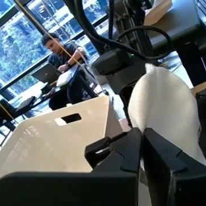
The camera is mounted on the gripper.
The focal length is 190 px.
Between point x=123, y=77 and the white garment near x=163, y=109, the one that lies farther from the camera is point x=123, y=77.
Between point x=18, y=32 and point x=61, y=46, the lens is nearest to point x=61, y=46.
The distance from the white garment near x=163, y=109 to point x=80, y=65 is 2.14 m.
